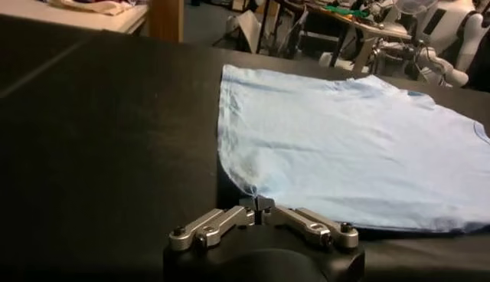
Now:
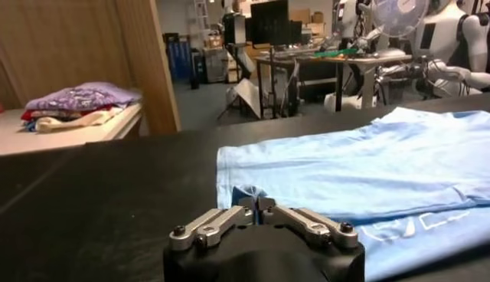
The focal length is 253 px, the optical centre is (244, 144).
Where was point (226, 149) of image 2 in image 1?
[230, 67]
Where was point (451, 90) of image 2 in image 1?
[431, 80]
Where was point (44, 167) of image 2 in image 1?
[68, 39]
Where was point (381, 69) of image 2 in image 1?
[382, 42]
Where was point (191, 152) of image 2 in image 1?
[199, 63]
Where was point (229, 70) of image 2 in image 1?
out of view
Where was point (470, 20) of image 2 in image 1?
[475, 18]
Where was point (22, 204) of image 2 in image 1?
[62, 64]
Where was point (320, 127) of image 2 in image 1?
[307, 73]
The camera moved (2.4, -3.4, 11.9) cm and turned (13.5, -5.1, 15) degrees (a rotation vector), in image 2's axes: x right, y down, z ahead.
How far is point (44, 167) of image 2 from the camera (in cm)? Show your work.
Match in image 1: (68, 39)
Lens distortion: small
Corrected for the turn = (68, 39) rotated by (-13.5, 5.1, -15) degrees = (95, 147)
Disparity in x = 95 - 44 = 51 px
Pixels from centre = 95 - 244 = -149 px
Depth = (focal length * move right - pixels from centre * move ahead) / disparity = (253 * 2.4 - (-149) * 11.9) / 51 = (607.2 - (-1773.1)) / 51 = 2380.3 / 51 = 46.7 cm
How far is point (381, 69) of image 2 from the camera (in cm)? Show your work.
Match in image 1: (382, 42)
Lens distortion: small
Corrected for the turn = (382, 42) rotated by (-13.5, 5.1, -15) degrees = (377, 70)
Disparity in x = 377 - 381 = -4 px, too small to triangulate
Depth by eye: about 197.0 cm
